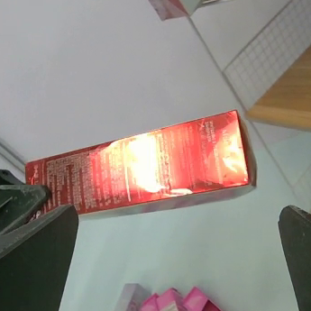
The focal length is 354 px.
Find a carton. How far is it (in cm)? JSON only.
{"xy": [149, 166], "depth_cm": 27.6}
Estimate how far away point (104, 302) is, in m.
0.778
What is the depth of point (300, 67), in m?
0.475
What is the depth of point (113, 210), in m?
0.282
